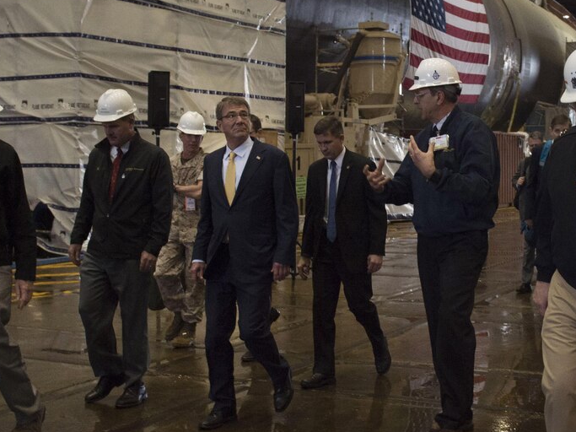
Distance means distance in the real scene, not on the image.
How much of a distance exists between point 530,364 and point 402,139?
571 inches

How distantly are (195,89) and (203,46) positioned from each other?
704mm

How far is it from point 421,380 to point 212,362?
165 centimetres

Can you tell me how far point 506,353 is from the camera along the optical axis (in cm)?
684

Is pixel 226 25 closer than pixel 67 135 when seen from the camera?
No

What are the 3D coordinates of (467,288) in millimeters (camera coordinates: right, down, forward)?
(917, 367, 4561)

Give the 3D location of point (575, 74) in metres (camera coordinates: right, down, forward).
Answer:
(1.08, -0.53, 3.32)

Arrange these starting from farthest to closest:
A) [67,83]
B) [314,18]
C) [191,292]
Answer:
[314,18], [67,83], [191,292]

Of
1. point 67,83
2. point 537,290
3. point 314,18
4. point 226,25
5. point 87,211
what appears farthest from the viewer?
point 314,18

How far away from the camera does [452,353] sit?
454 centimetres

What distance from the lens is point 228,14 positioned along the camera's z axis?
14144 millimetres

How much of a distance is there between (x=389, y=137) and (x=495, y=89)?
710 cm

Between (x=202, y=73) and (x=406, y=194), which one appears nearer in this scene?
(x=406, y=194)

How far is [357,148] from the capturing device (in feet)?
57.9

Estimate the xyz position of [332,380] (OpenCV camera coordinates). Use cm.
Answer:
(29, 108, 585)

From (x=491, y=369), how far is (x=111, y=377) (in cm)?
265

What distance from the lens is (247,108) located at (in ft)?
16.9

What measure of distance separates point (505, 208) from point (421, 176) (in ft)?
79.5

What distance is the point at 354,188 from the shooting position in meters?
5.92

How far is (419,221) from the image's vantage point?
4725 millimetres

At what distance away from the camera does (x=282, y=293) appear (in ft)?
32.5

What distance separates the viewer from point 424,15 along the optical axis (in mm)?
20783

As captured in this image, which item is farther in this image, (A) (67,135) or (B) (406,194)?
(A) (67,135)
